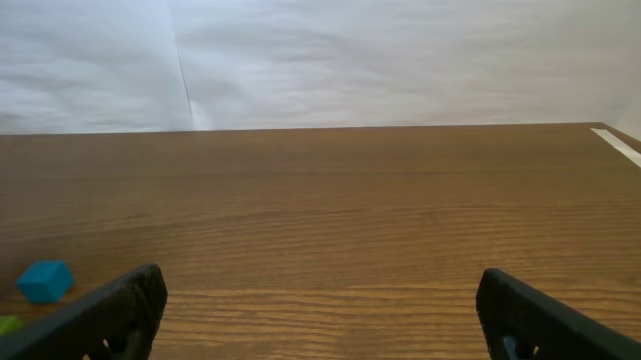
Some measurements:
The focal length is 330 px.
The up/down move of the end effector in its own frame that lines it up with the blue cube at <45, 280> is 6 in down.
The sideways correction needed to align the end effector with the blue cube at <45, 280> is 10 in left.
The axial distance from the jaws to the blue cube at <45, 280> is 5 in.
